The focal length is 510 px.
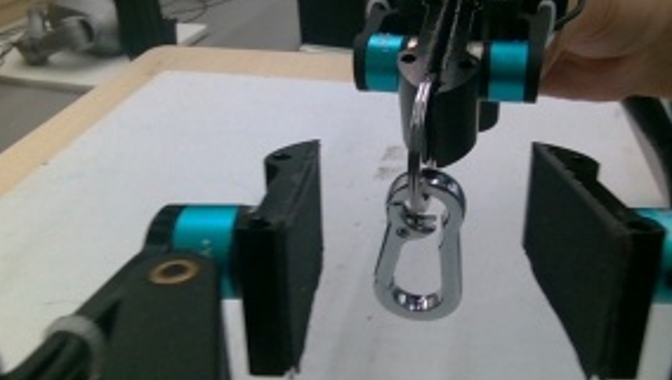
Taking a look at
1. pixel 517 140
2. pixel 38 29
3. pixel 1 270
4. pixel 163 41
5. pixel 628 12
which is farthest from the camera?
pixel 38 29

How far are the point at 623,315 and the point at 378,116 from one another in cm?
43.1

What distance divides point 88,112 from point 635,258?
57.9 centimetres

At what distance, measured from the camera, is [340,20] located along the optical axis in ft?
7.271

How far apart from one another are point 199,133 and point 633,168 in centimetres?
38.3

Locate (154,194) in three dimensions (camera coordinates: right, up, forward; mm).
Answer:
(-141, -3, 412)

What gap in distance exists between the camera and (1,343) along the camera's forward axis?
0.308m

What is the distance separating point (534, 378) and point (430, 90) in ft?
0.695

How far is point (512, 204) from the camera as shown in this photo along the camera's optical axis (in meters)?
0.378

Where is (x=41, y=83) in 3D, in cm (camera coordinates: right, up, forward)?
(-117.1, 42.6, 210.1)

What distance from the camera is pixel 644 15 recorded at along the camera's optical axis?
7.69 inches

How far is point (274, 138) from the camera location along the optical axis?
0.470 metres

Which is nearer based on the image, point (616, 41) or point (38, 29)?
point (616, 41)

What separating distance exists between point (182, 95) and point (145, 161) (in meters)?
0.122

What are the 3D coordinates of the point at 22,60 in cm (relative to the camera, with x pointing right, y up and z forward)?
(-136.1, 56.8, 229.3)

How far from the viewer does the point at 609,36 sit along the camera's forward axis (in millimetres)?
197

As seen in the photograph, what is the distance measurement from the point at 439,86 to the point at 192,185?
0.334m

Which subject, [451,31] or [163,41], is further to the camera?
[163,41]

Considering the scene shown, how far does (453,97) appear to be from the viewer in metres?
0.114

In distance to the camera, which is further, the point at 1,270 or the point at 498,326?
the point at 1,270

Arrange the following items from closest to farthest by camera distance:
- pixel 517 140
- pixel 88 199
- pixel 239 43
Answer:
pixel 88 199 → pixel 517 140 → pixel 239 43

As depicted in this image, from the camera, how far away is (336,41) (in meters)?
2.284

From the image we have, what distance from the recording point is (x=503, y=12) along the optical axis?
0.441 feet
